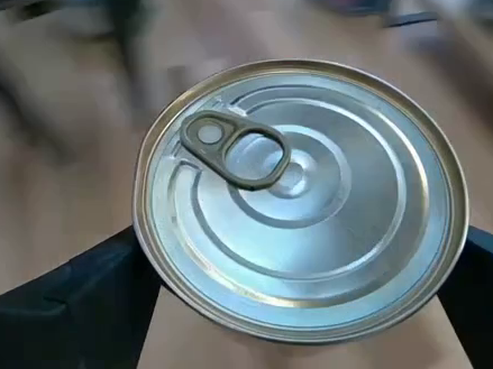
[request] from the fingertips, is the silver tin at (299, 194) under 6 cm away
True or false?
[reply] true
